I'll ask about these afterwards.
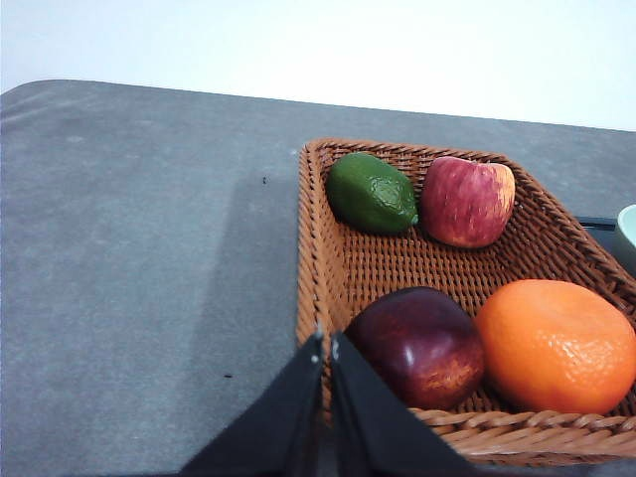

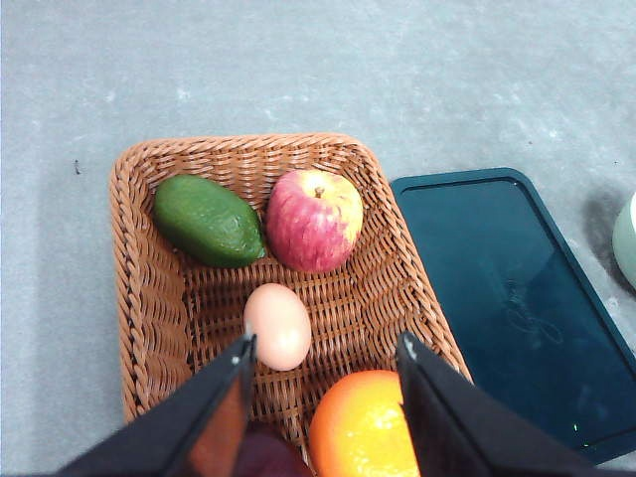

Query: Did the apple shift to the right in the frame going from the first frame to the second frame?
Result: no
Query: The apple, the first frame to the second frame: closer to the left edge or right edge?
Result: left edge
